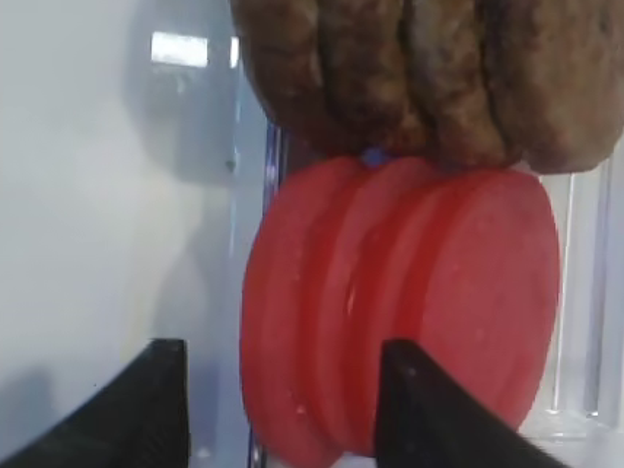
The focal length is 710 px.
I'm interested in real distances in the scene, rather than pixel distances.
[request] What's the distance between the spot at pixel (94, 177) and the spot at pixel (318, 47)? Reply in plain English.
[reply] As the crow flies, the spot at pixel (94, 177) to the spot at pixel (318, 47) is 9.0 centimeters.
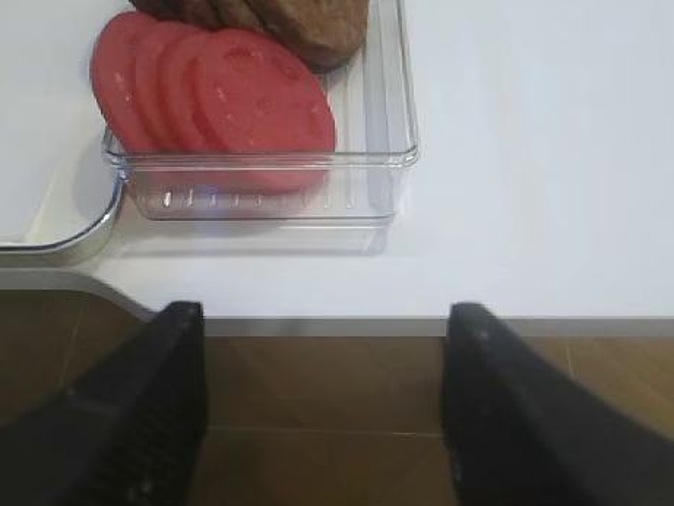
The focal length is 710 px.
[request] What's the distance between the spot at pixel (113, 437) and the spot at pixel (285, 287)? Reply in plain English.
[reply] As the crow flies, the spot at pixel (113, 437) to the spot at pixel (285, 287) is 24.0 centimeters.
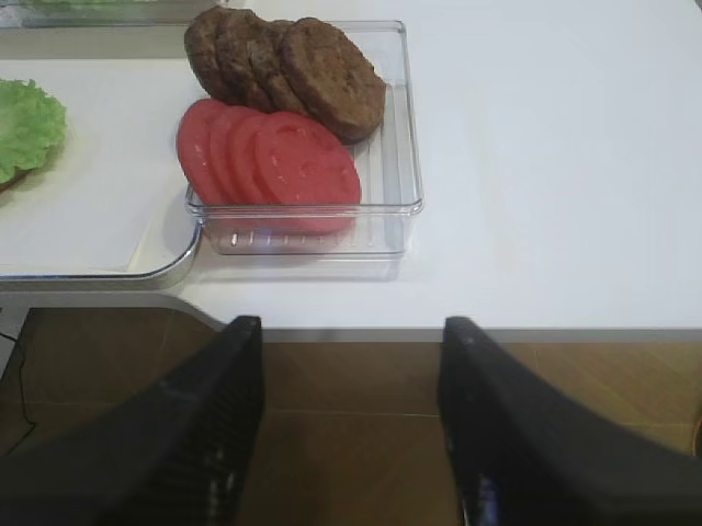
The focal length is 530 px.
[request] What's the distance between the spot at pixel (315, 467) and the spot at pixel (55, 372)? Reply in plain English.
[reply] As the crow flies, the spot at pixel (315, 467) to the spot at pixel (55, 372) is 62.0 centimeters.
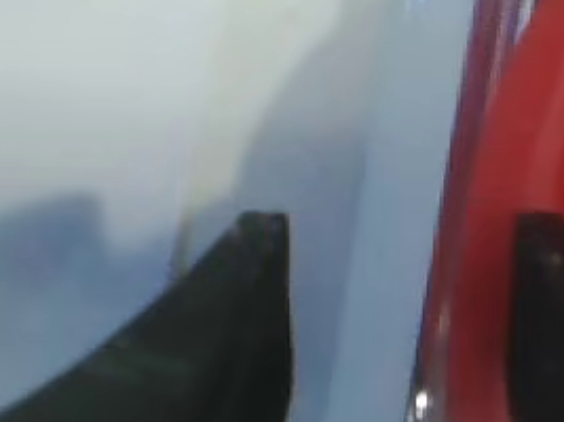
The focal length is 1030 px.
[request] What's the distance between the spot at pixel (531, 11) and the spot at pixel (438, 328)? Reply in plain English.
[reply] As the crow flies, the spot at pixel (531, 11) to the spot at pixel (438, 328) is 4.9 centimeters.
